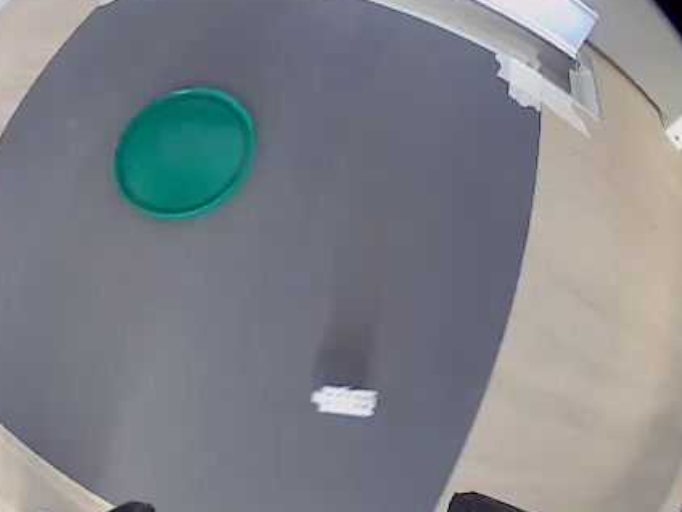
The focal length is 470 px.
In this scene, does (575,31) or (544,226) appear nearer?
(544,226)

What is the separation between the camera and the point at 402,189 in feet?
0.850

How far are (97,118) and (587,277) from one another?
0.351m

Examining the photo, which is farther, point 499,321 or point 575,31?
point 575,31

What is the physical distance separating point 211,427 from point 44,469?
128 millimetres

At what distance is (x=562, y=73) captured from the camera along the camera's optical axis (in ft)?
1.122

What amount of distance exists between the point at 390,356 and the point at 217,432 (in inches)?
3.90

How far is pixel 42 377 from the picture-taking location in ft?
0.672

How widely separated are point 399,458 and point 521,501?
3.94 inches

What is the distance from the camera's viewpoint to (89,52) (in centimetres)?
26.0

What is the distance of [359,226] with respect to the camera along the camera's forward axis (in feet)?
0.822

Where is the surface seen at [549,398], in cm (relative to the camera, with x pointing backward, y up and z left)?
(-24.3, -8.7, -13.4)

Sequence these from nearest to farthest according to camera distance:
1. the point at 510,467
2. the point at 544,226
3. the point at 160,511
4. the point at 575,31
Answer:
the point at 160,511, the point at 510,467, the point at 544,226, the point at 575,31

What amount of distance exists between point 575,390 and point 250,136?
26.0 centimetres

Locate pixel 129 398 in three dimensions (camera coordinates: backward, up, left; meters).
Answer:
(-0.212, -0.075, 0.113)

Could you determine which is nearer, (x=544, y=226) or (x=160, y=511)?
(x=160, y=511)

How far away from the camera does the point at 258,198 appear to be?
9.71 inches

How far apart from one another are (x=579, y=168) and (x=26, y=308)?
1.304 feet

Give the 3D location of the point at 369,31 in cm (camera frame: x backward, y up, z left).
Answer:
(-28.7, 16.5, -2.3)

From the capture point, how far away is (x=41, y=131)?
24.0 centimetres

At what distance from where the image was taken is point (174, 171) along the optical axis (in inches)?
9.56

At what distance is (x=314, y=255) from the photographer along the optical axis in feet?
0.799

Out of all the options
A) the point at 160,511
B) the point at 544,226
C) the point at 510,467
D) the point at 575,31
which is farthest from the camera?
the point at 575,31
